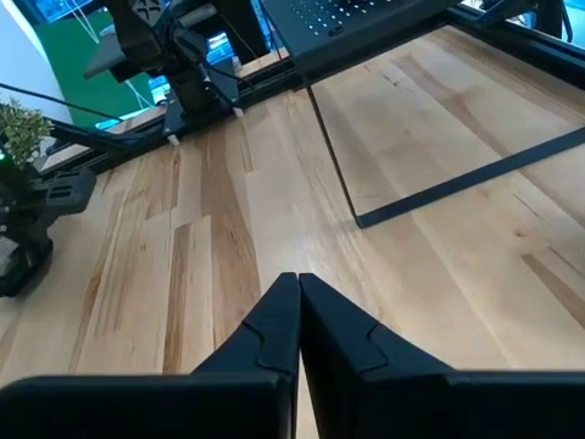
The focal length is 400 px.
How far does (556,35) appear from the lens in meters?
0.457

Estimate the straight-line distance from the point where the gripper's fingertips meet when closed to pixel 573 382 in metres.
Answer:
0.076

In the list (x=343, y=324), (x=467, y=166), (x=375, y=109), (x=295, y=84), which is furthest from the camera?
(x=295, y=84)

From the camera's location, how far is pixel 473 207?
30.8cm

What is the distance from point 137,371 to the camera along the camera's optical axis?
30.1 cm

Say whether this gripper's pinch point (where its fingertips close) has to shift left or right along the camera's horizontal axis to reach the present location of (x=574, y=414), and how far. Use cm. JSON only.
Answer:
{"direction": "right", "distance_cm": 2.3}

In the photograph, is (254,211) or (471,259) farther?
(254,211)

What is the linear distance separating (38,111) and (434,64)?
50.2 centimetres

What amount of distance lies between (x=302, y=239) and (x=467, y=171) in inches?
5.79

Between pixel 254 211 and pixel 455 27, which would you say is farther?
pixel 455 27

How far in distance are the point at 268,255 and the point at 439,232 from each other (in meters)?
0.138

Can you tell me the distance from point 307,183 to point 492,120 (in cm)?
17.8

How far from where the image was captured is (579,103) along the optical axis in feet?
1.150

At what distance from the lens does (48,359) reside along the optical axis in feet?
1.128

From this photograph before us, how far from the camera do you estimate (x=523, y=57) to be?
42.2 cm

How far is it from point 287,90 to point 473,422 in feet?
1.890

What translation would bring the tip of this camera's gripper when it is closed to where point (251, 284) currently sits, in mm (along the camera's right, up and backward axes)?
(-37, -35, -218)

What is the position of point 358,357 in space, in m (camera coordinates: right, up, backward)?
(0.010, -0.022, -0.063)

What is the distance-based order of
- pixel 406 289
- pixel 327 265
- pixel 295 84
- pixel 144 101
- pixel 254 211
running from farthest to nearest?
pixel 144 101 → pixel 295 84 → pixel 254 211 → pixel 327 265 → pixel 406 289

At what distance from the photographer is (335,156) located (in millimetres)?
417

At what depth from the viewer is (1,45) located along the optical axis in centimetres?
246.9

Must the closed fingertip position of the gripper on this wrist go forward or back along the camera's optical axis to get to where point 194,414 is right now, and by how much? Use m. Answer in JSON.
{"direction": "back", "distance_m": 0.074}

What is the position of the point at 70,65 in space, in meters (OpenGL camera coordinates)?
(-1.586, 1.099, -2.700)

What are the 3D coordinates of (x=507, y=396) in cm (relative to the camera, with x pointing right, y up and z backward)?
(1.9, -1.6, -3.7)

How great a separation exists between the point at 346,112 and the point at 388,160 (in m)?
0.117

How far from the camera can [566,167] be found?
1.000ft

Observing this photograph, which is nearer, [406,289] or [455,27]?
[406,289]
